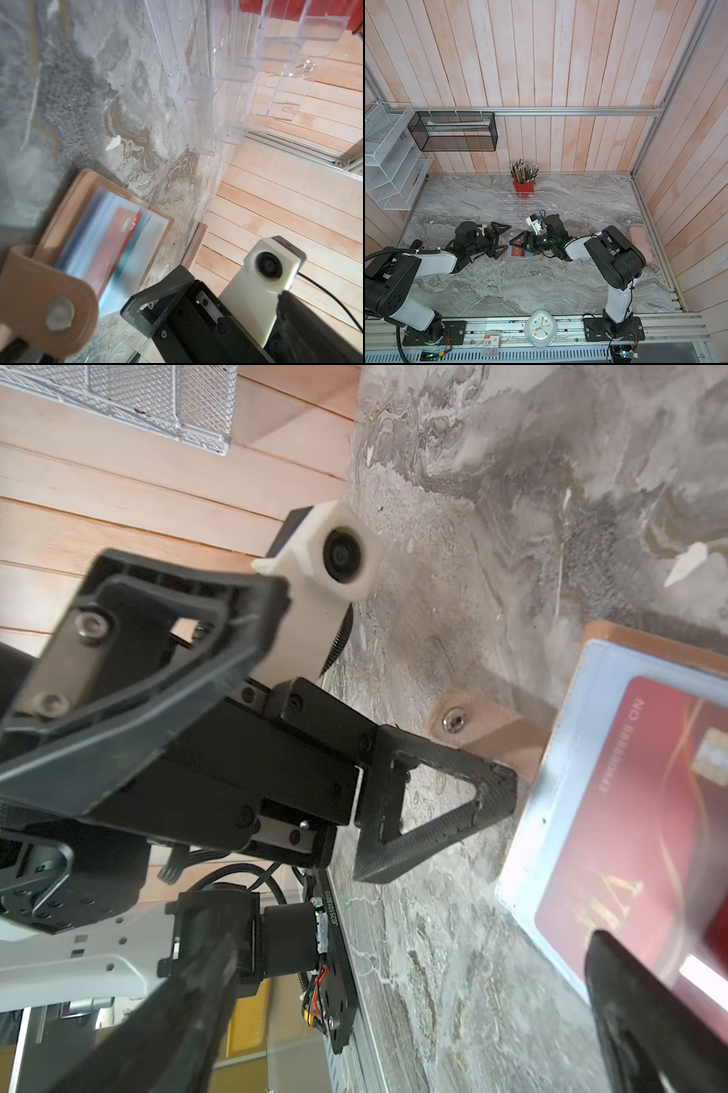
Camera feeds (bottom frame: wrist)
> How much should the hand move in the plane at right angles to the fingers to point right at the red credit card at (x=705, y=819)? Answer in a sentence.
The horizontal and vertical correction to target the red credit card at (x=705, y=819) is 7.4 centimeters right and 2.3 centimeters up.
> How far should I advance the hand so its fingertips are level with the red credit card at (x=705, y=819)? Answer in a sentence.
The fingertips would come level with the red credit card at (x=705, y=819) after a forward move of 1.6 centimeters.
